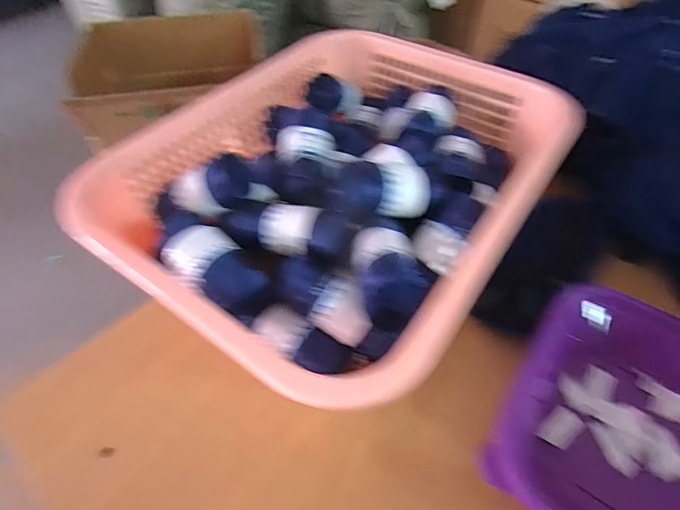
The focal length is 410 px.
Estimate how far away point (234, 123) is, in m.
0.318
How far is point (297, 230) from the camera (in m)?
0.304
